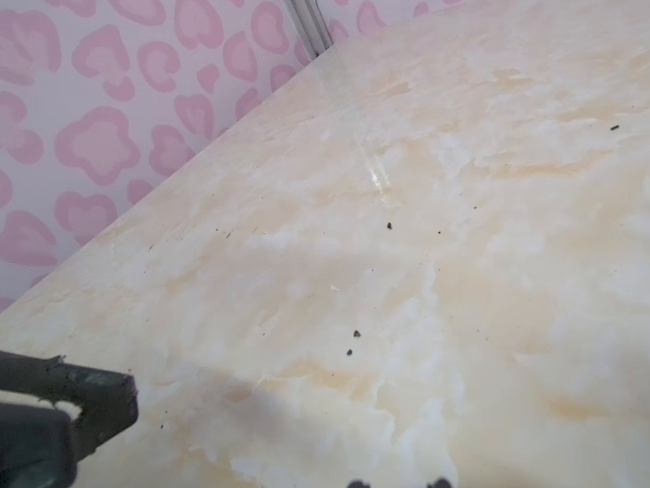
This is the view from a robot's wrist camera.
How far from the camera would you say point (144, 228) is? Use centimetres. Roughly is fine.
45 centimetres.

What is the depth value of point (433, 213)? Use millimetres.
238 millimetres.

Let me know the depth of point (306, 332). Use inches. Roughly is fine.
9 inches.

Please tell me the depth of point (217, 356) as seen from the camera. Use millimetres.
240 millimetres.

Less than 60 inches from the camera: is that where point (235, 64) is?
Yep.

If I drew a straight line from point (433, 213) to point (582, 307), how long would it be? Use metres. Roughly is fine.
0.10 metres.

